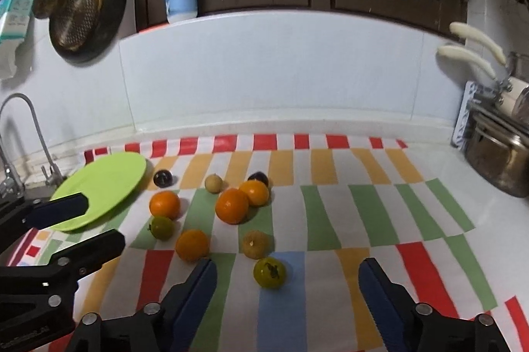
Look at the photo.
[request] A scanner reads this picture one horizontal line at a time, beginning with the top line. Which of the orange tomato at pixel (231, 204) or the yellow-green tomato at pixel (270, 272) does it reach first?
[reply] the orange tomato
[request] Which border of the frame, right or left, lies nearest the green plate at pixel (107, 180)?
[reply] left
